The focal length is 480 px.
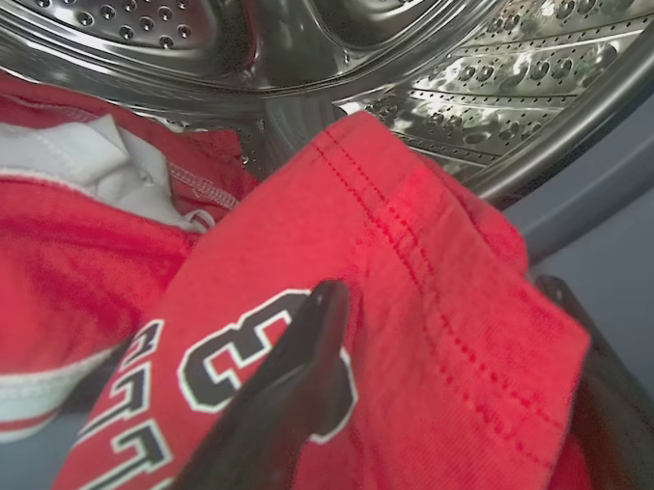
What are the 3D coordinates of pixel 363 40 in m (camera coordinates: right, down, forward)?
(0.028, -0.163, 0.372)

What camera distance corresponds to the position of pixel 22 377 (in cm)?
12.4

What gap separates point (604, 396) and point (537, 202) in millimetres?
57

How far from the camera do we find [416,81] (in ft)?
1.170

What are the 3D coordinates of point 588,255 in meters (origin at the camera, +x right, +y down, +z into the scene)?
(0.058, 0.003, 0.097)

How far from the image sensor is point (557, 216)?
103mm

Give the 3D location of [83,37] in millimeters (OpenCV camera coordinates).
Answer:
(-178, -155, 384)

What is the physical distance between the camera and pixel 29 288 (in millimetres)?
121

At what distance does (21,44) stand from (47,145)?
288mm

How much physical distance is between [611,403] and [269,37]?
1.244ft

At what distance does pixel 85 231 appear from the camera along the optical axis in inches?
5.32

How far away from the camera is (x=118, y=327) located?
13.5 centimetres

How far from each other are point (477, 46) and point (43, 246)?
1.017 ft

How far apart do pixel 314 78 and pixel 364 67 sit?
43 millimetres

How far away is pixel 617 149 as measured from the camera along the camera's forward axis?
0.093 metres

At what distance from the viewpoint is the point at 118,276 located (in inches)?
5.32

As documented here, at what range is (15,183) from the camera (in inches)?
5.24
